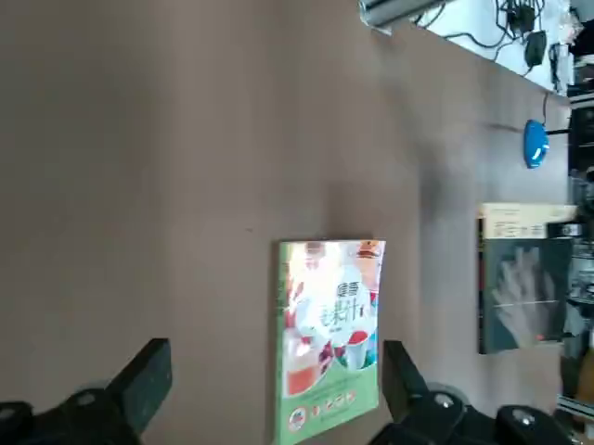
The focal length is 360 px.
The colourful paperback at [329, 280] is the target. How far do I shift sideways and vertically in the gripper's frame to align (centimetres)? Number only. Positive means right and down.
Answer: [4.1, 5.2]
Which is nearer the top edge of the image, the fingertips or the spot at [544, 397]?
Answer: the fingertips
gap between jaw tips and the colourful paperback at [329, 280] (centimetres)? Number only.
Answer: 29.8
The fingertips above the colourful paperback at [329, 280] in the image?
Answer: no
